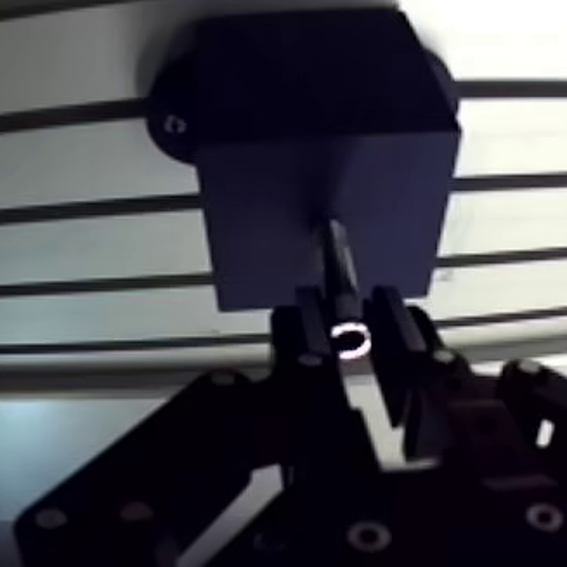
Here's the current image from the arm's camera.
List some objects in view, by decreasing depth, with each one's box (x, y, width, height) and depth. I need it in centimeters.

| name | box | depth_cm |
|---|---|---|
| black plastic part | [144, 50, 315, 115] | 23.9 |
| dark blue box | [194, 9, 265, 301] | 18.6 |

